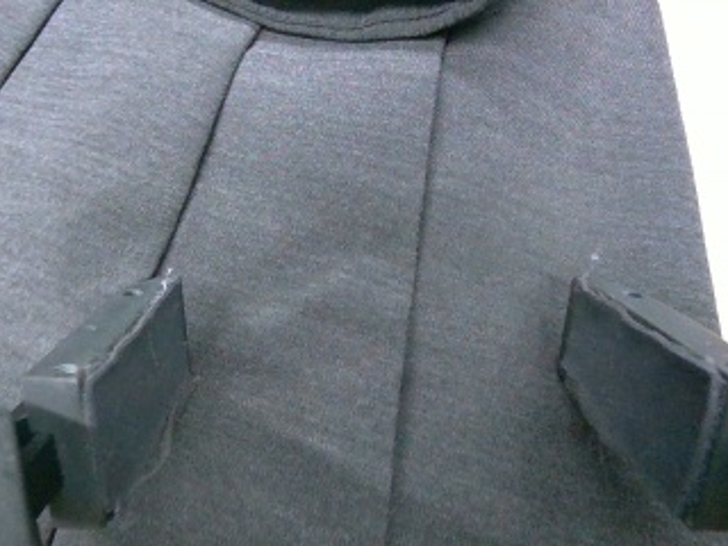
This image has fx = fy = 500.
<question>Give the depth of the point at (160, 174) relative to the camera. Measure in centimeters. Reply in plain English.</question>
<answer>The point at (160, 174) sits 10.9 cm from the camera.</answer>
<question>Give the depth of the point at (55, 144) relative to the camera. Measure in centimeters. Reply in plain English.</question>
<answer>The point at (55, 144) sits 11.3 cm from the camera.</answer>
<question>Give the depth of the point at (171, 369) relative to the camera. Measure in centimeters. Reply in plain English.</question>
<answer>The point at (171, 369) sits 8.2 cm from the camera.</answer>
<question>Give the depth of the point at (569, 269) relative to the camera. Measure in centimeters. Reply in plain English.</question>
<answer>The point at (569, 269) sits 10.3 cm from the camera.</answer>
